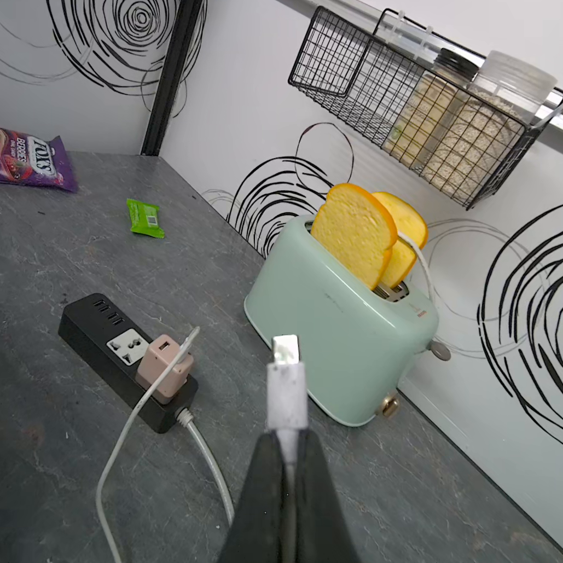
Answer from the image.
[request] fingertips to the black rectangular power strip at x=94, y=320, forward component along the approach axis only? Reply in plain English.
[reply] Along the gripper's pointing direction, the black rectangular power strip at x=94, y=320 lies ahead of the fingertips by 24.7 cm.
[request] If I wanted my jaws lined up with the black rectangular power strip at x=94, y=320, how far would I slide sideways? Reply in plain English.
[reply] Lining my fingers up with the black rectangular power strip at x=94, y=320 takes a sideways move of 20.5 cm left.
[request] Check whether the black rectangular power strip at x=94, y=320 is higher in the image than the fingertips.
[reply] Yes.
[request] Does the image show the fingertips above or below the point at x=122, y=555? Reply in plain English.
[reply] In the image, the fingertips are above the point at x=122, y=555.
